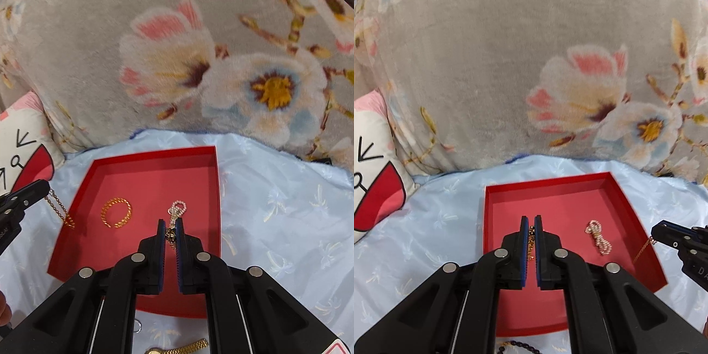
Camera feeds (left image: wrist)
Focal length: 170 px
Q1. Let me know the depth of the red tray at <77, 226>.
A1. around 0.253 m

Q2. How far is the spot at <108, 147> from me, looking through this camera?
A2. around 0.415 m

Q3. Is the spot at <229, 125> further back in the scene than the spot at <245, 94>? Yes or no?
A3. yes

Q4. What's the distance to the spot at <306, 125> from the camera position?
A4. around 0.217 m

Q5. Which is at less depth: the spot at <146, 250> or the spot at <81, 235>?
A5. the spot at <146, 250>

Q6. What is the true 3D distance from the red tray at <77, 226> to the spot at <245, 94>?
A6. around 0.358 m

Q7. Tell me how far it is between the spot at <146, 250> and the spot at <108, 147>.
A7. around 0.391 m

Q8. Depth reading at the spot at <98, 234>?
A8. around 0.254 m

